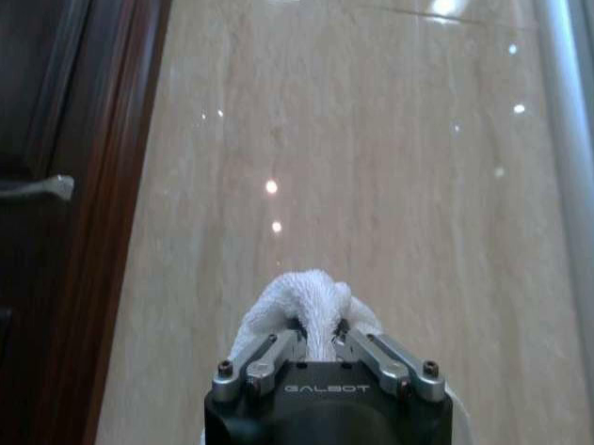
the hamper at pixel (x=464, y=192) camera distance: Hamper not visible.
